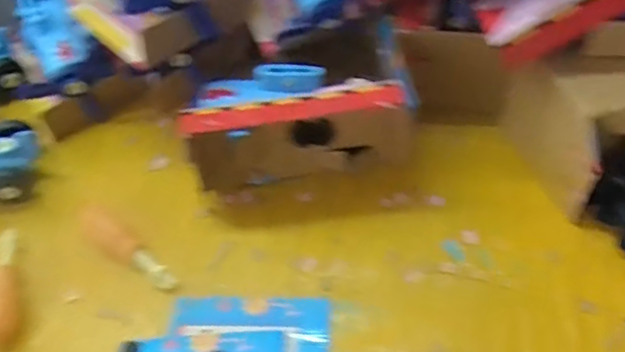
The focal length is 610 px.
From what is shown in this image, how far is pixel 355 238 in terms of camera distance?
45.3cm

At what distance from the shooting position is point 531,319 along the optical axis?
0.401m

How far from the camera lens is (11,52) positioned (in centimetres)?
57.0

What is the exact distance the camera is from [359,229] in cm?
45.7

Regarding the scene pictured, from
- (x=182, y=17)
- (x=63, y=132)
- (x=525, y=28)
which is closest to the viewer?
(x=525, y=28)

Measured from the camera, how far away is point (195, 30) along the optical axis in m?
0.445

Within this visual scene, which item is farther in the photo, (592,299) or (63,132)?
(63,132)

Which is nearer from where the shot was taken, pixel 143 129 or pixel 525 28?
pixel 525 28

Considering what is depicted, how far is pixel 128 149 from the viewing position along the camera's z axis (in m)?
0.528

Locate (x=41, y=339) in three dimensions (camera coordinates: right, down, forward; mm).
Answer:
(-189, 114, 424)

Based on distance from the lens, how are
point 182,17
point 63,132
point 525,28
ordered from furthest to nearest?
1. point 63,132
2. point 182,17
3. point 525,28

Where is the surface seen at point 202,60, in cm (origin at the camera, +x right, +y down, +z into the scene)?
(-9.4, -9.9, 52.3)

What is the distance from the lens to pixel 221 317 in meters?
0.418

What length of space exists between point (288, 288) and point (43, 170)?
0.242m

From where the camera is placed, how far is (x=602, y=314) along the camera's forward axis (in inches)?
15.73

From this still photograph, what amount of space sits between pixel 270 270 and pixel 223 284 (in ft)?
0.112

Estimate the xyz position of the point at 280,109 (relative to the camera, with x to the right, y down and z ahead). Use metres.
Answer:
(-0.022, -0.046, 0.421)

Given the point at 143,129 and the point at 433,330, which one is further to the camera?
the point at 143,129

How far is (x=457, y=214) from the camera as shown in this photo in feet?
1.485

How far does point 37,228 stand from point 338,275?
0.765 ft

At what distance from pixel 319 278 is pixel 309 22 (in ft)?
0.612

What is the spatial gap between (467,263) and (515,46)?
151mm
